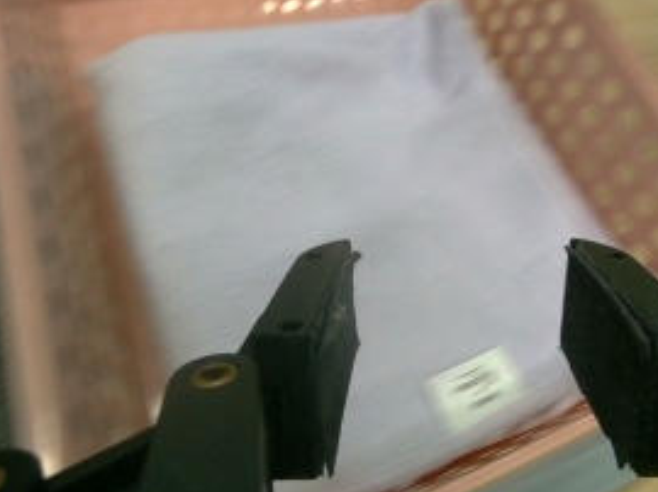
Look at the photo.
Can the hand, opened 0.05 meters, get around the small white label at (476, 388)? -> Yes
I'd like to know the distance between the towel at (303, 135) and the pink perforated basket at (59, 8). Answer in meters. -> About 0.147 meters
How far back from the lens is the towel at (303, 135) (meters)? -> About 0.221 meters
